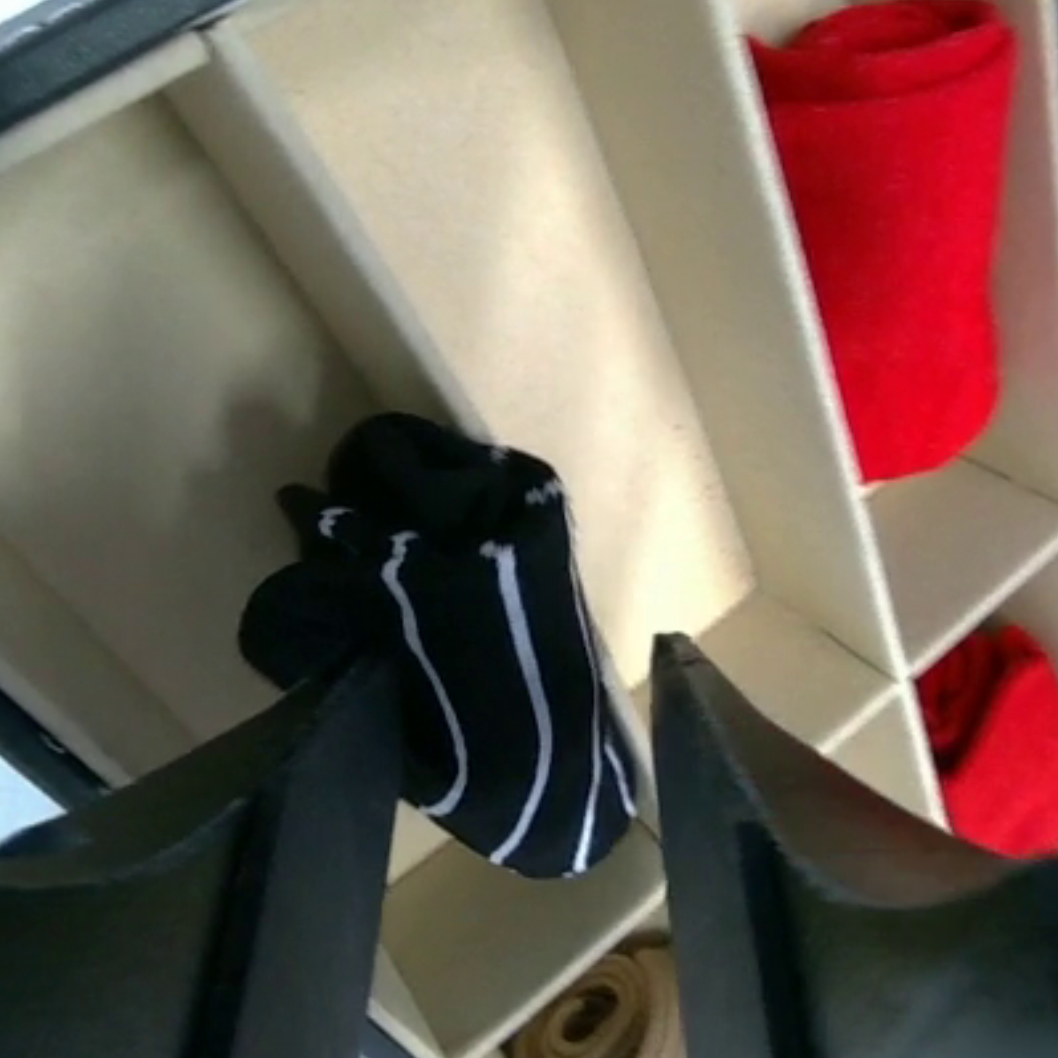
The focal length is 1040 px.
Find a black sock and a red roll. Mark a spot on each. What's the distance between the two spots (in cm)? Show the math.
Black sock: at (441, 539), depth ~ 12.7 cm
Red roll: at (886, 94), depth ~ 15.3 cm
Gap in the image plane ~ 9.1 cm
Depth gap = 15.3 - 12.7 = 2.6 cm
Straight-line distance = sqrt(gap in the image plane**2 + depth gap**2) = sqrt(9.1**2 + 2.6**2) = 9.5 cm
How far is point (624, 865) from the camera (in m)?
0.202
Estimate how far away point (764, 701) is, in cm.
22.0
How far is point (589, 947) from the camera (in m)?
0.194
